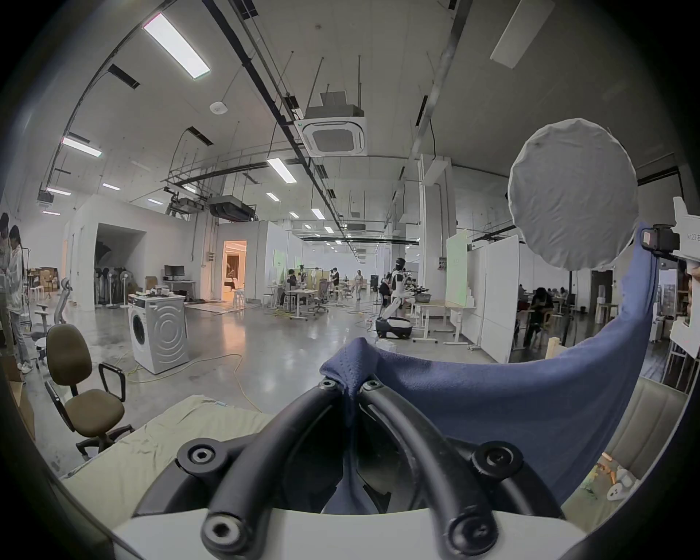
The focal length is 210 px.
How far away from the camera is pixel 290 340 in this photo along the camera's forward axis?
11.629 feet

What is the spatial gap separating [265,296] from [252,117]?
5459 mm

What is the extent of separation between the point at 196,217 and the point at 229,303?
3396 mm

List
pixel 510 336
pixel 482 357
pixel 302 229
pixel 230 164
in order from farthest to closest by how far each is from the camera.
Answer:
pixel 302 229 → pixel 230 164 → pixel 482 357 → pixel 510 336

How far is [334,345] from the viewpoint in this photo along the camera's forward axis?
3.48 m

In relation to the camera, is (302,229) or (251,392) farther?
(302,229)

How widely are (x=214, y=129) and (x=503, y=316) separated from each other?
7.82 m

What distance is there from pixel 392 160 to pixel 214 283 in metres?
7.50

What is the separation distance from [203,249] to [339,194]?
577.9 cm

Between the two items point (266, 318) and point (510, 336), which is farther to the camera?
point (266, 318)

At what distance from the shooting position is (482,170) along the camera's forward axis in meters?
5.50

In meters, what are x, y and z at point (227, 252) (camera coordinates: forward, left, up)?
(6.729, 4.493, 1.055)

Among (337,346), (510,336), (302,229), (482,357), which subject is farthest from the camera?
(302,229)

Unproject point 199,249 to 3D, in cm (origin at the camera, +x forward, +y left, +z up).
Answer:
(598.5, 528.6, 108.4)

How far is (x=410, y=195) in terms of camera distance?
686.8 centimetres

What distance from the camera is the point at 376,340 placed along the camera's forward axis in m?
3.72

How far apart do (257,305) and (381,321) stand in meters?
4.40

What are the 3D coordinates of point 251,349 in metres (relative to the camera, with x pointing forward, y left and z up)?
(2.885, 1.544, -1.073)

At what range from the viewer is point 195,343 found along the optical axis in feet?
8.75

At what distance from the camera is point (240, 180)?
6.21 metres

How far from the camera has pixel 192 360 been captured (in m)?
2.10

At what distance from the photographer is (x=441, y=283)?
543.4cm
